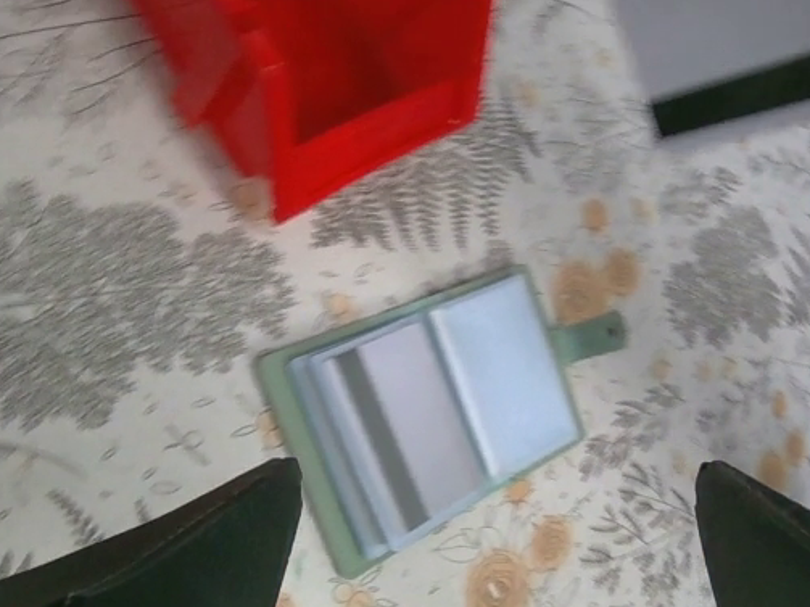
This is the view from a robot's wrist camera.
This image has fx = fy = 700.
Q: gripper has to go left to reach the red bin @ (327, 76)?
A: Yes
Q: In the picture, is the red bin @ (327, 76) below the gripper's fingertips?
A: No
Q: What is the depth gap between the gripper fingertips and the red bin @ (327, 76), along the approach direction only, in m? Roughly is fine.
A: 0.23 m
